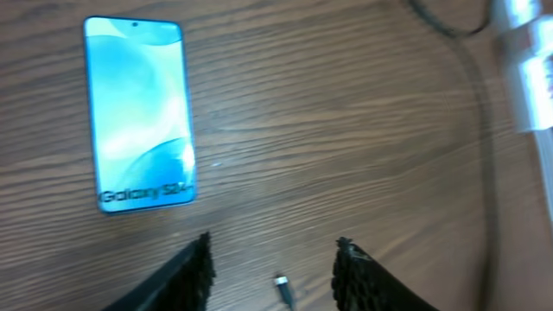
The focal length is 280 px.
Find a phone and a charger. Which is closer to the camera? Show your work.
Phone: at (138, 112), depth ≈ 22.5 cm
Charger: at (282, 286), depth ≈ 27.1 cm
Depths: 22.5 < 27.1
Closer to the camera: phone
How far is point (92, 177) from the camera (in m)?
0.220
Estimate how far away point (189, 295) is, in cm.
7.9
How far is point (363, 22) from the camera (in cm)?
32.5
